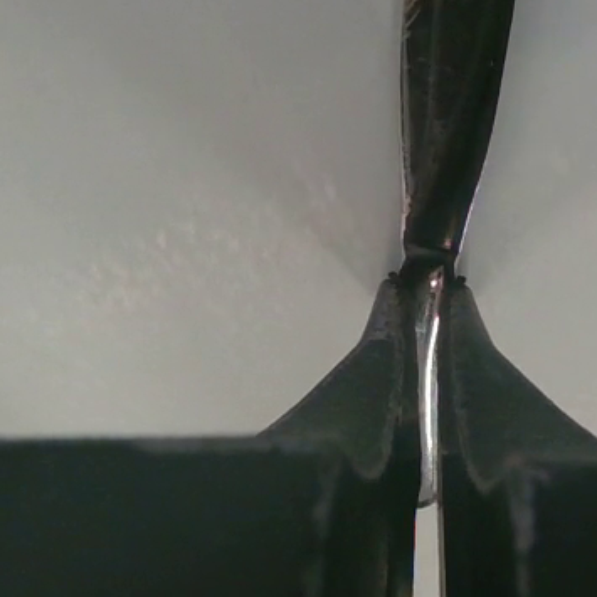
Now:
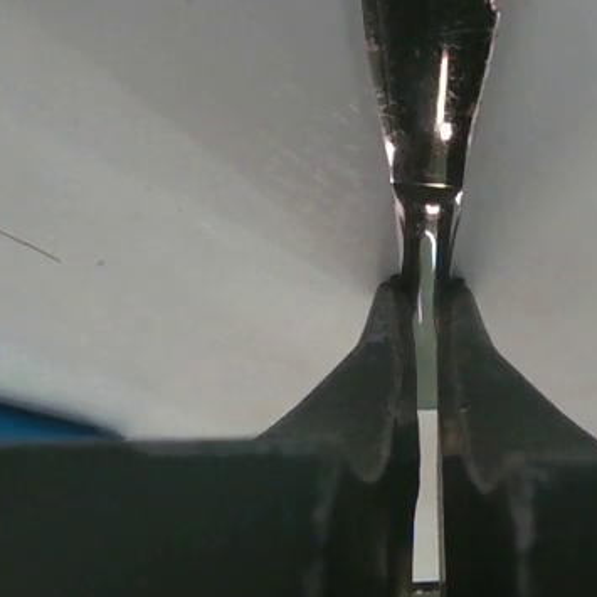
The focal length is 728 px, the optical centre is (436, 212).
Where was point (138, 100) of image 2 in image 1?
out of view
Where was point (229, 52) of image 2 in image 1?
[43, 154]
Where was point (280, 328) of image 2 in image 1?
[25, 415]
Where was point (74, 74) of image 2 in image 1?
out of view
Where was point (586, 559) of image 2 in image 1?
on the gripper
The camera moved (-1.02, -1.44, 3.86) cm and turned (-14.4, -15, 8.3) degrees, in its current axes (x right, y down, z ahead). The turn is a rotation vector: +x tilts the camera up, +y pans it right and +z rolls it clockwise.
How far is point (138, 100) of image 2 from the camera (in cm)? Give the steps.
In image 1: out of view, so can't triangulate
Estimated depth: about 10.6 cm
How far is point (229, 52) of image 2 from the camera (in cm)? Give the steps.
In image 1: (43, 154)
Lens distortion: small
Corrected for the turn = (43, 154) rotated by (14.4, 15, -8.3) degrees = (236, 20)
Shift in y = 20 - 52 = -32 px
Pixels from centre = 20 - 212 = -192 px
Depth = (focal length * move down - pixels from centre * move ahead) / shift = (728 * (-1.44) - (-192) * 3.86) / (-32) = (-1048.32 - (-741.12)) / (-32) = -307.2 / (-32) = 9.6 cm
